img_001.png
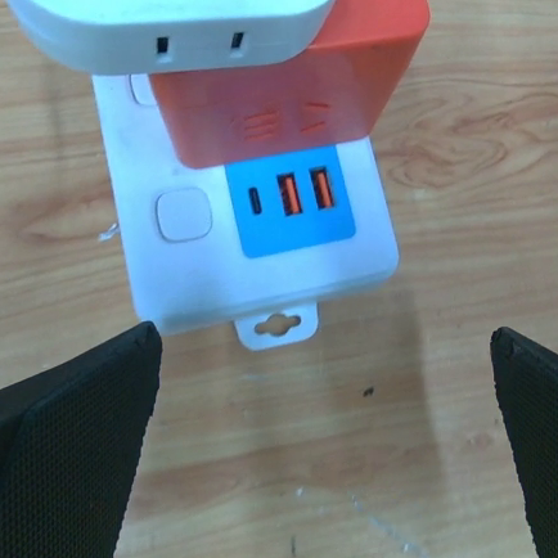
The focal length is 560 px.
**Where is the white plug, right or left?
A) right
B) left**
B

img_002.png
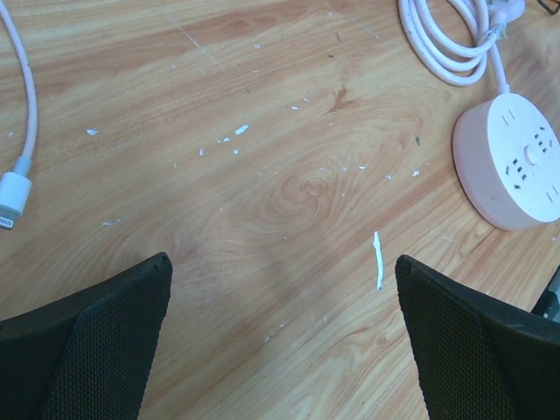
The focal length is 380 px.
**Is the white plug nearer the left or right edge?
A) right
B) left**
B

